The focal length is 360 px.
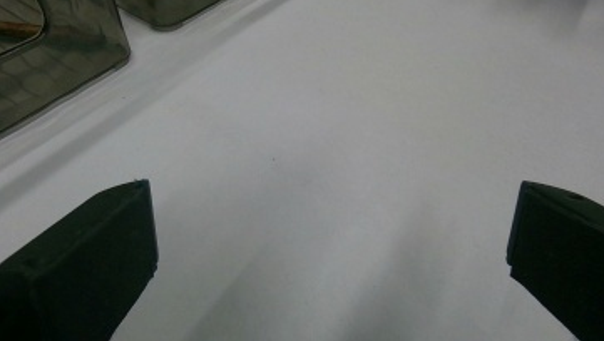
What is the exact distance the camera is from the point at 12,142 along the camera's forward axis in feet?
0.501

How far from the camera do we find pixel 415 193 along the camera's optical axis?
0.157 m

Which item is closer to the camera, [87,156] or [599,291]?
[599,291]

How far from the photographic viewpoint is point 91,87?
0.176 m

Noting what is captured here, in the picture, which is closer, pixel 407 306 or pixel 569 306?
pixel 569 306

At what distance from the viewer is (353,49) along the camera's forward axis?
21.6 cm

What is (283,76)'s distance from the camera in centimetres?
19.5

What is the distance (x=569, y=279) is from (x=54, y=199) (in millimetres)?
164

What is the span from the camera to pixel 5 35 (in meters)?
0.186

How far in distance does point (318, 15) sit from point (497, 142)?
0.436 feet

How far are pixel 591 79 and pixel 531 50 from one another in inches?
1.49

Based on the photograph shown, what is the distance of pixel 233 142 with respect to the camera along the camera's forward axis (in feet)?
0.539

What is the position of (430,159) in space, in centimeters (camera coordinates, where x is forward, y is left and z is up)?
(17.0, -6.0, 0.5)

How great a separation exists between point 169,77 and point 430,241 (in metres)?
0.147

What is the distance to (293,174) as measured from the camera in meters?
0.157

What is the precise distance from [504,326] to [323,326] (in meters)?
0.064

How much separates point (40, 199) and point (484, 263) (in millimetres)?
173

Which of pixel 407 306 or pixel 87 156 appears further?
pixel 87 156

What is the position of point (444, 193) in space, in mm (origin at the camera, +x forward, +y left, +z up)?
(159, -62, -10)

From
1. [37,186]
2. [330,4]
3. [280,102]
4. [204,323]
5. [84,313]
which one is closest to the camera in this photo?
[84,313]

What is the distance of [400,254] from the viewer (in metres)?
0.139

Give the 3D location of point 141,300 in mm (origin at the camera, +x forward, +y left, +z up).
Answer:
(120, 54, -43)

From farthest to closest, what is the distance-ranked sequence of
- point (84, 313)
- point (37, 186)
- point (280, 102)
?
point (280, 102) → point (37, 186) → point (84, 313)
